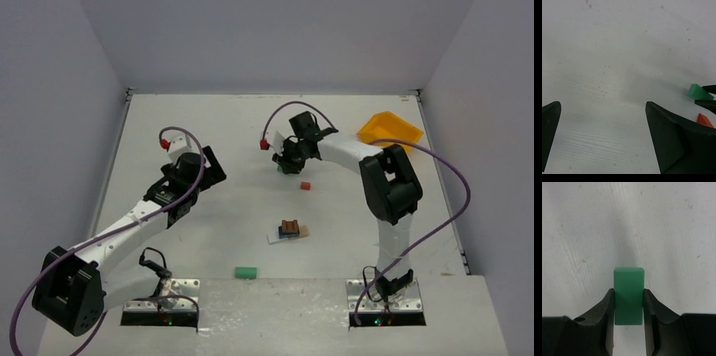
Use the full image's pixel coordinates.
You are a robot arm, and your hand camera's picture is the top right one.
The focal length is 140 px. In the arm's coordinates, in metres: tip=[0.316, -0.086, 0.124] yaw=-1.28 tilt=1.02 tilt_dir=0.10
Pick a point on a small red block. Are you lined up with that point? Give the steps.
Small red block: pixel (705, 120)
Where the gripper would land if it went straight down: (584, 110)
Error right in the image ≈ 0.296 m
Error up in the image ≈ -0.024 m
Image right, in the arm's axes = (cos(yaw), sin(yaw)) = (cos(-1.28), sin(-1.28)) = (0.287, -0.958)
Image up, in the arm's axes = (-sin(yaw), cos(yaw)) = (0.958, 0.287)
Move = error right · image right + error up · image up = 0.296 · (0.287, -0.958) + (-0.024) · (0.958, 0.287) = (0.062, -0.290) m
Target = tip + move = (0.316, -0.086) + (0.062, -0.290) = (0.378, -0.376) m
Distance to move = √(0.062² + (-0.290)²) = 0.297 m
Lined up (within 0.02 m)? 0.297 ≥ 0.02, so no
